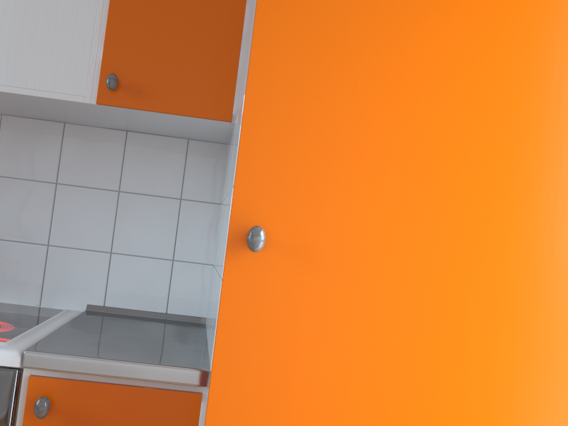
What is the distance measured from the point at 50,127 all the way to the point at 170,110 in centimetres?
52

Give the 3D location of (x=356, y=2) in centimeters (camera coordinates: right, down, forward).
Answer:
(11, -33, 100)

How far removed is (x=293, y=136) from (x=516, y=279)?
412mm

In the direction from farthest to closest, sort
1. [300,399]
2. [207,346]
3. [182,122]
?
1. [182,122]
2. [207,346]
3. [300,399]

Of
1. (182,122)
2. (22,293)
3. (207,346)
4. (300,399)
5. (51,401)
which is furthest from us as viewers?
(22,293)

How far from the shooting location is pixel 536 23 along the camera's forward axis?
101cm

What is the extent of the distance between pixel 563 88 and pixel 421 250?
338 millimetres

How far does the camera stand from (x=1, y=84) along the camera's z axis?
4.87 feet

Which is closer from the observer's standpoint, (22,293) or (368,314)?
(368,314)

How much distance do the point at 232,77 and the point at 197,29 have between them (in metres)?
0.15

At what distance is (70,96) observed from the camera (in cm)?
151

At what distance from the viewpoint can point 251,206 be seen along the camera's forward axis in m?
0.98

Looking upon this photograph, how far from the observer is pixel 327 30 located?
99 centimetres

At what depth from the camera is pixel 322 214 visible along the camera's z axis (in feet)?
3.22

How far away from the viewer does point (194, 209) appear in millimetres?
1880

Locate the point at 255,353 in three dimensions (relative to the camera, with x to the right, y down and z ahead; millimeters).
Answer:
(-44, 217, 964)

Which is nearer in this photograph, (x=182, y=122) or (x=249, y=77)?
(x=249, y=77)

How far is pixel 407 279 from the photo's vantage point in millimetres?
982

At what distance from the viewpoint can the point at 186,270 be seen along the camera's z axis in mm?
1870

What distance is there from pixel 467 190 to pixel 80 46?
102 cm

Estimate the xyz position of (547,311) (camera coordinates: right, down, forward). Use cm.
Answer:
(40, 15, 99)

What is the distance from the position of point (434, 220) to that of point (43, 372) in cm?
78
